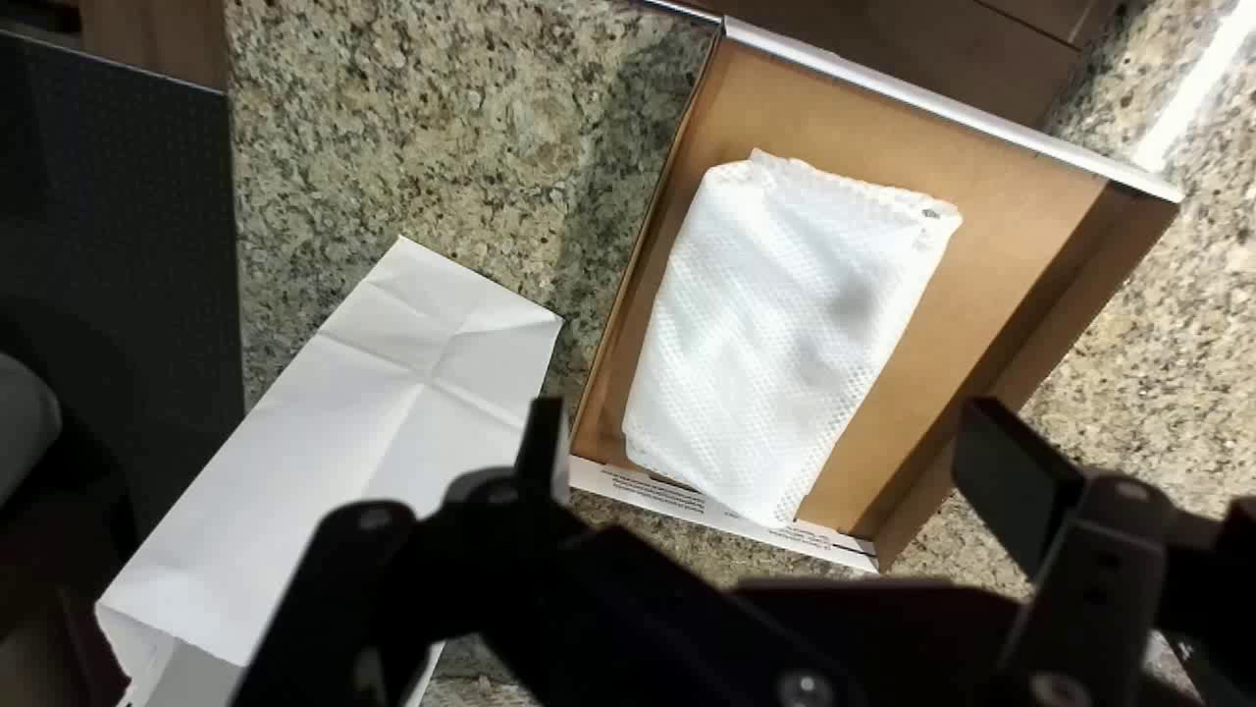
(1) Is the white towel seen at [809, 248] narrow enough for the fingers, given they open to 100 mm? (yes/no)
Solution: No.
(2) Pick the white bag seen at [390, 413] as your reference: is the white towel seen at [809, 248] to the left or to the right in the frame?
Solution: Right.
(3) With respect to the picture, does the white towel seen at [809, 248] head down or up to reach the white bag seen at [390, 413]?
Solution: Down.
